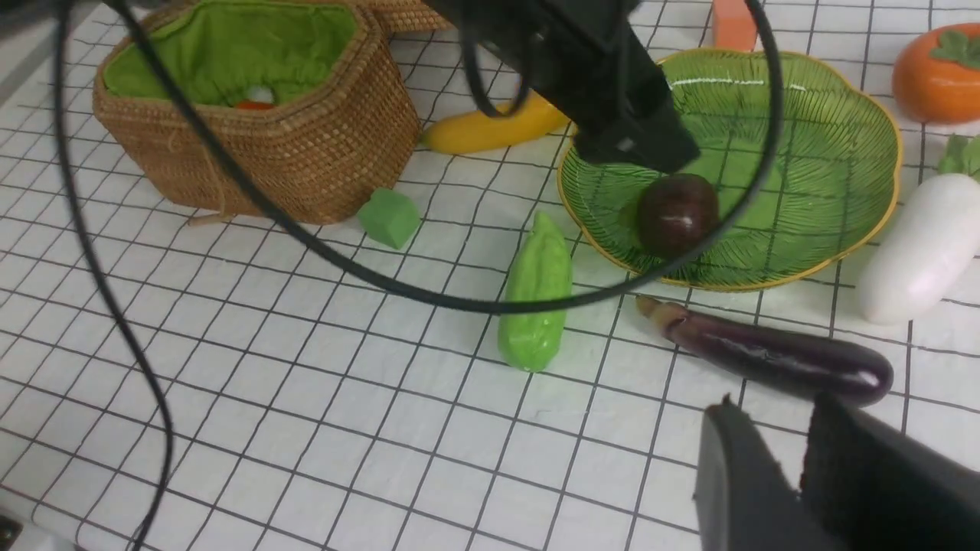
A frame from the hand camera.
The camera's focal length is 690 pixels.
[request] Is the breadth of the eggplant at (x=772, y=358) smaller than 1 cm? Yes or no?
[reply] no
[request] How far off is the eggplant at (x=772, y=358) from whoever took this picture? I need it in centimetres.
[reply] It's about 44 cm away.
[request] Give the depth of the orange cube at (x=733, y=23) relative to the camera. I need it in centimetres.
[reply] Looks like 62 cm.
